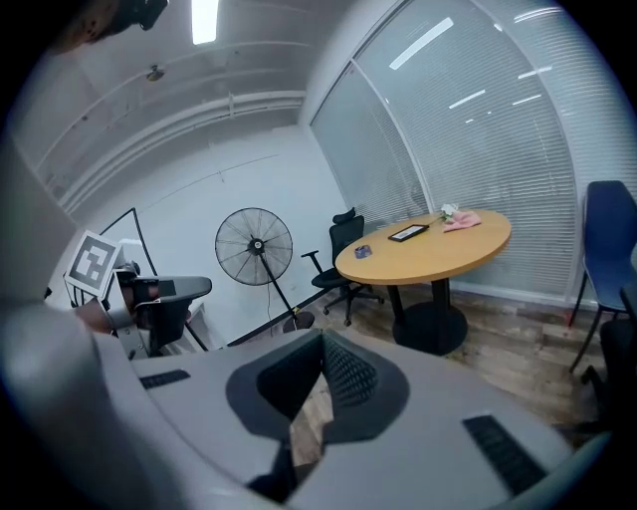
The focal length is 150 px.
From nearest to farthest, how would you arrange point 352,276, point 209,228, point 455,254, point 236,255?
point 455,254, point 352,276, point 236,255, point 209,228

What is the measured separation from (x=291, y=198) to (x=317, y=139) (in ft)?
2.982

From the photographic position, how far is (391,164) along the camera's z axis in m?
1.156

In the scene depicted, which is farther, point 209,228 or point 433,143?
point 209,228

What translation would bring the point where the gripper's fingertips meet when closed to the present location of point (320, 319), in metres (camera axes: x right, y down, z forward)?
(0.004, 0.678, 1.518)

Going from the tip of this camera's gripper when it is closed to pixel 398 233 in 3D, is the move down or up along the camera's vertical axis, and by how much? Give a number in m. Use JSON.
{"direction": "up", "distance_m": 0.181}

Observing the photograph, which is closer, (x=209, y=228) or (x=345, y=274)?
(x=345, y=274)

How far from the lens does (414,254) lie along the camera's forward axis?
0.541m

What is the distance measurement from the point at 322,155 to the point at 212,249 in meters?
1.858

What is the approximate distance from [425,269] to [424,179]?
38.16 inches

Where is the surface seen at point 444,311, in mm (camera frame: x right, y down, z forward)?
(617, 283, 602)

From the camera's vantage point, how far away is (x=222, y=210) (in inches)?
62.34

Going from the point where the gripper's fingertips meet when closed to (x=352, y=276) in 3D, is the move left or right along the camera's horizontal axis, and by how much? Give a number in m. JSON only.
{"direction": "right", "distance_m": 0.138}

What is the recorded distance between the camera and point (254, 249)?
1.393 m

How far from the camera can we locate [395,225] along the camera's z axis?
3.701 feet

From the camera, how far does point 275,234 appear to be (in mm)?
1512

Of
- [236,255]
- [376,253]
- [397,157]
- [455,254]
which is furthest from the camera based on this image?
[236,255]

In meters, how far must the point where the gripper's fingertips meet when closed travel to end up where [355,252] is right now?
0.698

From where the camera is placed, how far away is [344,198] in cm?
192.5

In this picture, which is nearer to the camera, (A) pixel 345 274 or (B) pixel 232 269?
(A) pixel 345 274

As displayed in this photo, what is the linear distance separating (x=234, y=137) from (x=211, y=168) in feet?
1.775

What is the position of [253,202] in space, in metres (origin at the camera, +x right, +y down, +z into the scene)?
(-0.844, -0.648, 1.715)

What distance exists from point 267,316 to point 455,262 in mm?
2010

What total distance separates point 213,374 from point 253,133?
2.517 metres

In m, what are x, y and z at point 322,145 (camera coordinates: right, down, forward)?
(0.022, -1.441, 1.731)

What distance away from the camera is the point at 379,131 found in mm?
1061

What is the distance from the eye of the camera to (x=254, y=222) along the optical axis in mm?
1402
